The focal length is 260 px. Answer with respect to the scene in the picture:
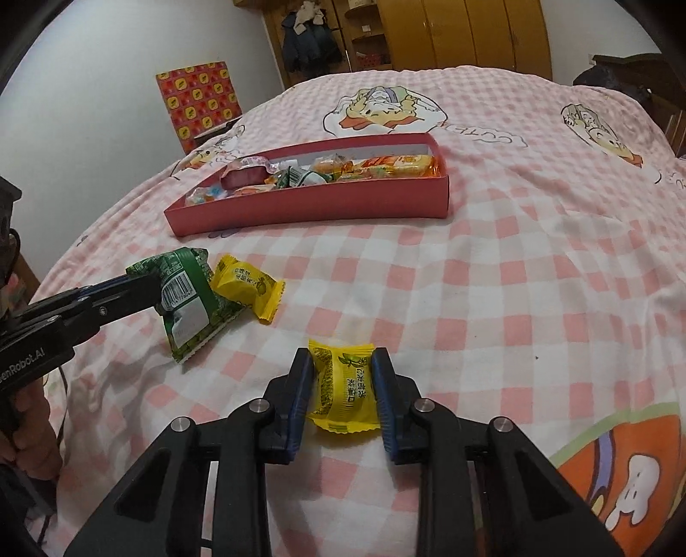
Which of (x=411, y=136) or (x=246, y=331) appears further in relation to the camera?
(x=411, y=136)

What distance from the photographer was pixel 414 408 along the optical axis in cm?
7.5

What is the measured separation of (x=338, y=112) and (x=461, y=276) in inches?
21.51

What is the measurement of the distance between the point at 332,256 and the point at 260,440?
125mm

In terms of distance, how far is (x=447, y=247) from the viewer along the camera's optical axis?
6.06 inches

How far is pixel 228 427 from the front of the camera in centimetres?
6.5

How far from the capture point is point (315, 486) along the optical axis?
82 millimetres

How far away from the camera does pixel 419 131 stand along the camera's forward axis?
1.231 ft

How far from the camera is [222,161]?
493 mm

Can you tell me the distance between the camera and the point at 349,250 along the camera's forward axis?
6.75 inches

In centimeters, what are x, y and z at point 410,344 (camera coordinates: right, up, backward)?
(3.2, -2.7, -11.9)

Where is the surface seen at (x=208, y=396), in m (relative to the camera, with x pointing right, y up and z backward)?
(-0.070, -0.057, -0.116)

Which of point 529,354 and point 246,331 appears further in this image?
point 246,331

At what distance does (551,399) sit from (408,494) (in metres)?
0.07

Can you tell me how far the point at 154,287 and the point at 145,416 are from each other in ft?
0.25

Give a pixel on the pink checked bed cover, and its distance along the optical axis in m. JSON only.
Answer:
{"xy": [471, 300], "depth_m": 0.125}

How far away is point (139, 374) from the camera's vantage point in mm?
131

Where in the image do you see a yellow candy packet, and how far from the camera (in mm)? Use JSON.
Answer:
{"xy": [343, 385], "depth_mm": 103}

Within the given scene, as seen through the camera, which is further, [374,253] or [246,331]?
[374,253]
